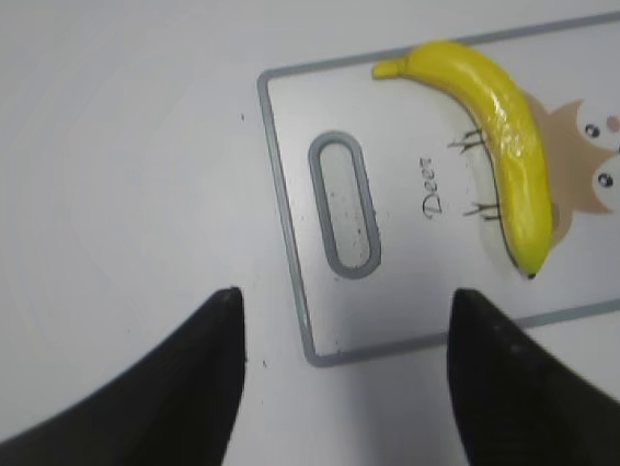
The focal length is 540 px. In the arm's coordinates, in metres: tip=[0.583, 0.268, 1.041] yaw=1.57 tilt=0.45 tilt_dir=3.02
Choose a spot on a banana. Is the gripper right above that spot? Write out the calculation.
Banana: at (449, 66)
Where the gripper would land: (319, 263)
Gap right in the image ≈ 0.089 m
Gap up in the image ≈ 0.138 m
Image right, in the arm's axes = (cos(yaw), sin(yaw)) = (cos(1.57), sin(1.57)) = (0.001, 1.000)
Image up, in the arm's axes = (-sin(yaw), cos(yaw)) = (-1.000, 0.001)
Move = gap right × image right + gap up × image up = 0.089 × (0.001, 1.000) + 0.138 × (-1.000, 0.001) = (-0.138, 0.089) m
Target = tip + move = (0.583, 0.268) + (-0.138, 0.089) = (0.445, 0.357) m
Length of the move = √((-0.138)² + 0.089²) = 0.164 m
Lined up (within 0.02 m)? 0.164 ≥ 0.02, so no
